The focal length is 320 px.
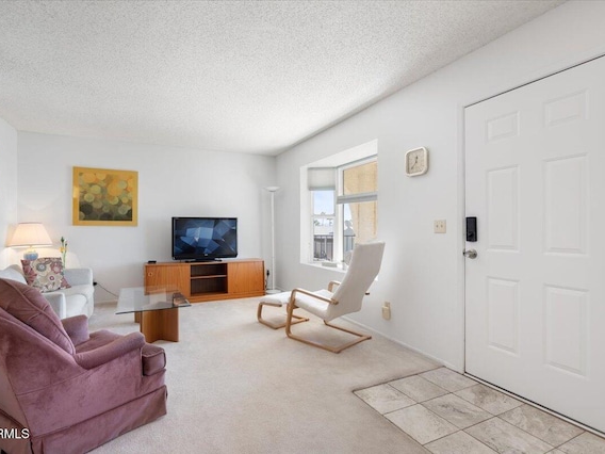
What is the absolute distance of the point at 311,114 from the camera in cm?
391

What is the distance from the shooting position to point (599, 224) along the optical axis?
187 centimetres

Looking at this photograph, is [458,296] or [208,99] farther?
[208,99]

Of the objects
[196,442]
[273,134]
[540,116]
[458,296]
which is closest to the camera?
[196,442]

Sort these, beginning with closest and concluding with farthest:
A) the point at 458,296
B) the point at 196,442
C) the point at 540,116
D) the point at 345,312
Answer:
the point at 196,442
the point at 540,116
the point at 458,296
the point at 345,312

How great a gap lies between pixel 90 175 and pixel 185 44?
339 centimetres

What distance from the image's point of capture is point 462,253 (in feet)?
8.65

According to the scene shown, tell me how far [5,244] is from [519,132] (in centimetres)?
566

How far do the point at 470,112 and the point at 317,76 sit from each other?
1306 mm

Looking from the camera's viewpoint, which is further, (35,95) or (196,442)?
(35,95)

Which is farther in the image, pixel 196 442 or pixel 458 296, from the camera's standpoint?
pixel 458 296

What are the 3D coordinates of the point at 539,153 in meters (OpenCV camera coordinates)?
(1.53, -0.47, 2.14)

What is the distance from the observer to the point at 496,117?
2.39 metres

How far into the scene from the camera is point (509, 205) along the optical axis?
2321mm

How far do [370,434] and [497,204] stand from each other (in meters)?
1.78

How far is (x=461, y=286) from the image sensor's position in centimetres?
263

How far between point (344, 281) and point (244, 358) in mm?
1115

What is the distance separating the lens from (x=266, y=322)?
3850 millimetres

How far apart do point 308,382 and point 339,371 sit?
1.02 ft

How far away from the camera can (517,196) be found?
2.28 m

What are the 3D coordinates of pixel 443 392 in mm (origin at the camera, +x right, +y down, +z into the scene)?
(983, 1158, 2295)

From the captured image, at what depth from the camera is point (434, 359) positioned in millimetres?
2847

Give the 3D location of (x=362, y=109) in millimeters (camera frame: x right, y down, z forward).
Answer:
(686, -1352, 3742)
